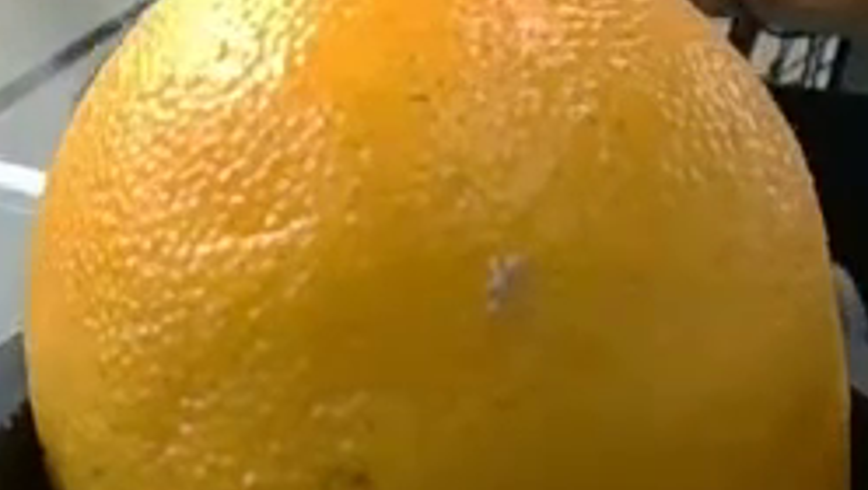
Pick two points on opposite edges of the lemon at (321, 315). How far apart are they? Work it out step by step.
Actual size: about 5.9 cm
Opposite edges: (26, 315), (838, 315)
Size in pixels = 838 - 26 = 812 px
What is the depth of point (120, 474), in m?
0.07
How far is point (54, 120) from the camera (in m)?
2.66
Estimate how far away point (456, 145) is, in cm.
7.1
